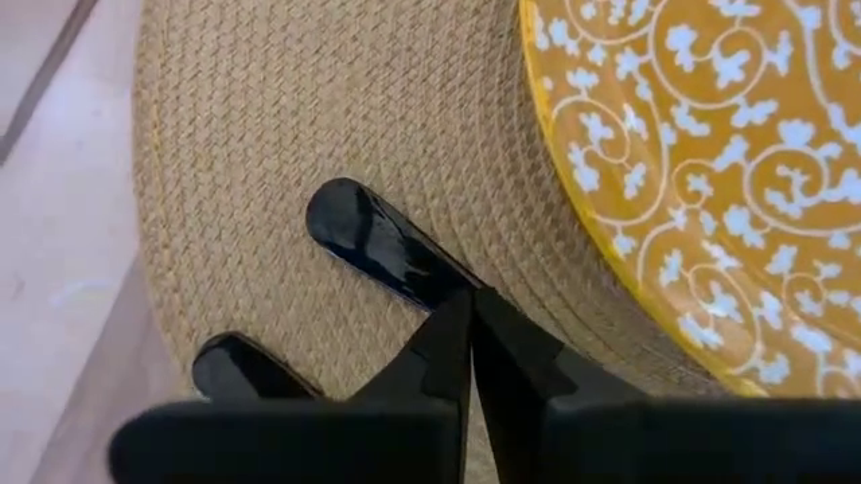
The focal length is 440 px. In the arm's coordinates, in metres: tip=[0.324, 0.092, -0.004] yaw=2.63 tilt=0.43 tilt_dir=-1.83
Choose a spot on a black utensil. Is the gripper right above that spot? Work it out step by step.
Black utensil: pixel (378, 245)
Where the gripper would land: (469, 316)
Gap right in the picture: about -0.023 m
Gap up in the picture: about 0.018 m
Picture right, in the arm's axes = (cos(yaw), sin(yaw)) = (cos(2.63), sin(2.63)) = (-0.872, 0.490)
Picture up, in the arm's axes = (-sin(yaw), cos(yaw)) = (-0.490, -0.872)
Move = gap right * picture right + gap up * picture up = -0.023 * (-0.872, 0.490) + 0.018 * (-0.490, -0.872) = (0.011, -0.027) m
Goal = tip + move = (0.324, 0.092) + (0.011, -0.027) = (0.335, 0.065) m
Length of the move = sqrt(0.011^2 + (-0.027)^2) = 0.029 m
Lined up (within 0.02 m)? 0.029 >= 0.02, so no
